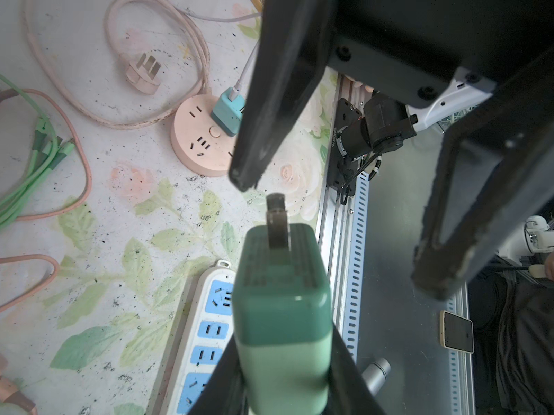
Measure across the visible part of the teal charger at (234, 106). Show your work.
Physical size ≈ 4.8 cm
Edges: (219, 125), (243, 97)
Apparent size = √((243 − 219)² + (125 − 97)²) = 37 px
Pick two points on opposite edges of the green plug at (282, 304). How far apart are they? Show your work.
Physical size ≈ 2.4 cm
Edges: (232, 308), (330, 301)
Apparent size = √((330 − 232)² + (308 − 301)²) = 98 px
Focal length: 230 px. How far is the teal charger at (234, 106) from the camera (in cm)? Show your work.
Depth = focal length × physical size ÷ apparent size = 230 × 4.8 ÷ 37 = 29.8 cm
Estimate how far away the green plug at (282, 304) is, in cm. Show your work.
Depth = focal length × physical size ÷ apparent size = 230 × 2.4 ÷ 98 = 5.6 cm
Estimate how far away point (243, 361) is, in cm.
6.2
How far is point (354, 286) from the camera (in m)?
0.436
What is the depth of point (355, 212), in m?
0.473
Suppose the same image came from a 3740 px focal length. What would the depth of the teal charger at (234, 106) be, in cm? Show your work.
Depth = focal length × physical size ÷ apparent size = 3740 × 4.8 ÷ 37 = 485.2 cm
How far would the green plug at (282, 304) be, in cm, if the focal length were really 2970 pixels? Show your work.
Depth = focal length × physical size ÷ apparent size = 2970 × 2.4 ÷ 98 = 72.7 cm
